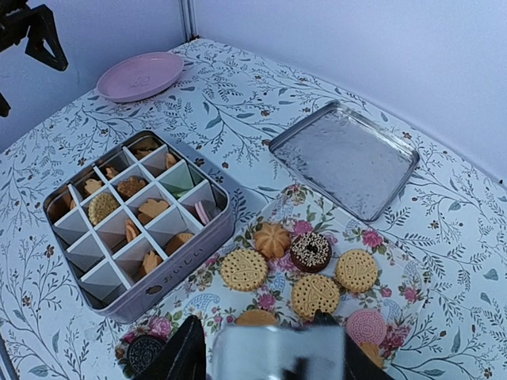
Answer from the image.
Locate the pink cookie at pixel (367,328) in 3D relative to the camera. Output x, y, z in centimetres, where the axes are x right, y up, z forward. (11.2, -14.0, 22.8)
